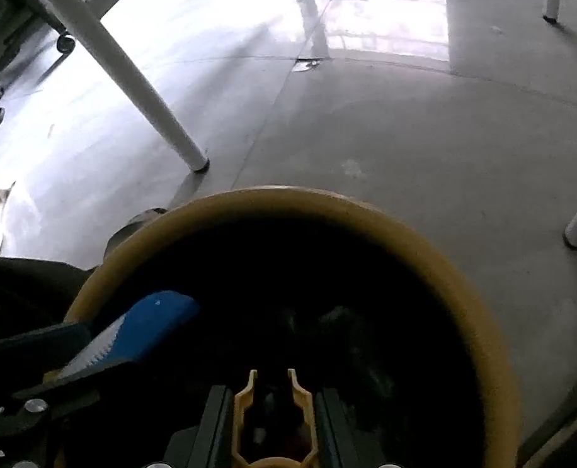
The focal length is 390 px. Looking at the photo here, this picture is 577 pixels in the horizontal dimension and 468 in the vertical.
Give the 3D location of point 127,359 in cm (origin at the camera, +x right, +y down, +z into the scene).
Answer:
(-5.6, 4.2, 12.2)

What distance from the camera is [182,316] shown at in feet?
0.507

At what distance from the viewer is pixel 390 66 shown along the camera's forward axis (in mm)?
531

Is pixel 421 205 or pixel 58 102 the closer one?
pixel 421 205

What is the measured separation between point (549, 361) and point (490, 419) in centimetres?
26.8

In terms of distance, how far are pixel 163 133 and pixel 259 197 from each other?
0.316 m

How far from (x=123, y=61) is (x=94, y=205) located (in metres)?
0.294

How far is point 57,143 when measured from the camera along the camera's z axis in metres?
0.706

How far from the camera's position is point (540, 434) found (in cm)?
27.2

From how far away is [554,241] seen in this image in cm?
35.6

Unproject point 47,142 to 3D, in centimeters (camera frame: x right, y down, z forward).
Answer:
(-52.5, -22.5, 72.8)

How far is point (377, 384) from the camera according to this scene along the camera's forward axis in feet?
0.776

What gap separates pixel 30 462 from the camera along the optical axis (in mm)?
68

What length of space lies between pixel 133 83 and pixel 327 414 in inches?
15.44

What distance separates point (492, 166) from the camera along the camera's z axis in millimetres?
416

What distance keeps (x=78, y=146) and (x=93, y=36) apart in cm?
42.4

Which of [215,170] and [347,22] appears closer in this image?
[215,170]

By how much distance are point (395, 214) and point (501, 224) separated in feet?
0.399

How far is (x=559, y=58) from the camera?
47.0cm

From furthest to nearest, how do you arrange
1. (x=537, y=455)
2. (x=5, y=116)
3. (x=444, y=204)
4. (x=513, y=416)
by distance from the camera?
(x=5, y=116), (x=444, y=204), (x=537, y=455), (x=513, y=416)

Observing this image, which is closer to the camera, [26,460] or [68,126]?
[26,460]

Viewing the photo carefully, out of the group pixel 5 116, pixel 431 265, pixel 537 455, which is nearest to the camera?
pixel 431 265

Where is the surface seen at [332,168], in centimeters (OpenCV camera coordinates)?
(5.3, -8.1, 47.1)
